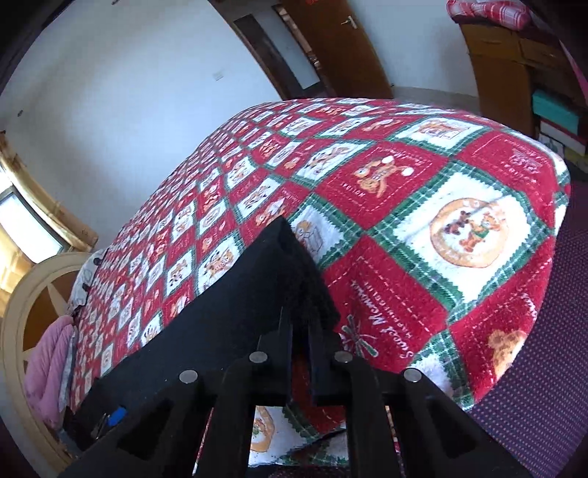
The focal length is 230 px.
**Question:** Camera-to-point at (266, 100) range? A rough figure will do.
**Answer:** about 2.05 m

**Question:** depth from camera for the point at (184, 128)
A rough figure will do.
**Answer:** about 1.86 m

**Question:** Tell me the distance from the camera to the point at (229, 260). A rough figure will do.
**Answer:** about 0.27 m

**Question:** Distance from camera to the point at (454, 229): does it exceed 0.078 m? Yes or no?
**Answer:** yes

